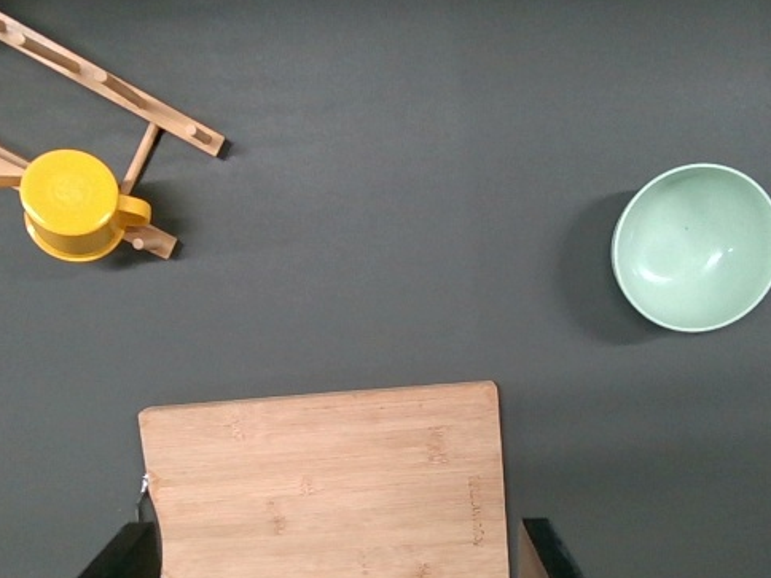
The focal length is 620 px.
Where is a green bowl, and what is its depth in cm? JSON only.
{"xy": [700, 233], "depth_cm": 53.4}
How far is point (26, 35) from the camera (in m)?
0.471
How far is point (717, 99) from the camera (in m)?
0.530
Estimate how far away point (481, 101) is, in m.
0.536
